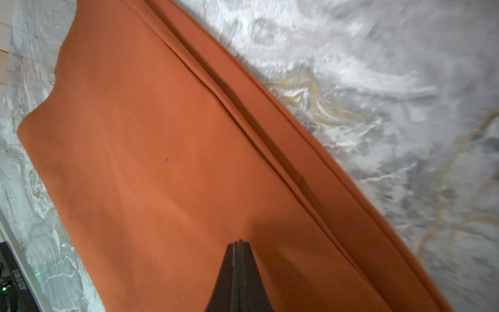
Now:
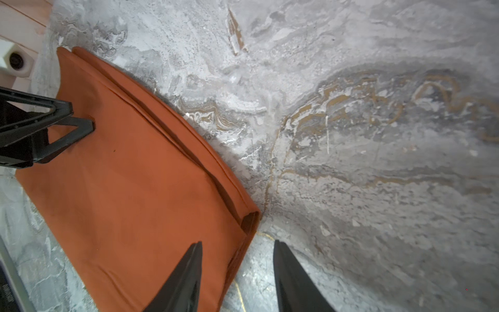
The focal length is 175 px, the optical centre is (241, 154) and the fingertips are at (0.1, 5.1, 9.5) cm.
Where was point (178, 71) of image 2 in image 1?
[236, 12]
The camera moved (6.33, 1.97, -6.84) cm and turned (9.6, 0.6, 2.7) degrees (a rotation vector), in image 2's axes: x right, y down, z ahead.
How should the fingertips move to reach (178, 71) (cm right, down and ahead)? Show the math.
Same point in image 1: (236, 12)
Lens distortion: small
Corrected for the turn = (236, 12) rotated by (-9.6, -0.6, -2.7) degrees = (229, 55)
Shift in x = 229 − 178 = 51 px
Pixels from centre = 229 − 241 = -12 px
Depth = (focal length × move right − pixels from centre × move ahead) ÷ shift = (175 × 6.33 − (-12) × (-6.84)) ÷ 51 = (1107.75 − 82.08) ÷ 51 = 1025.67 ÷ 51 = 20.1 cm
Right of the camera ≈ -7.2 cm
Down from the camera ≈ -8.9 cm
From the fingertips = (right, down, depth) − fingertips = (-7.2, -8.9, 20.1) − (0.1, 5.1, 9.5) = (-7.3, -14.0, 10.6) cm
If I closed now, would that point be between the fingertips? no
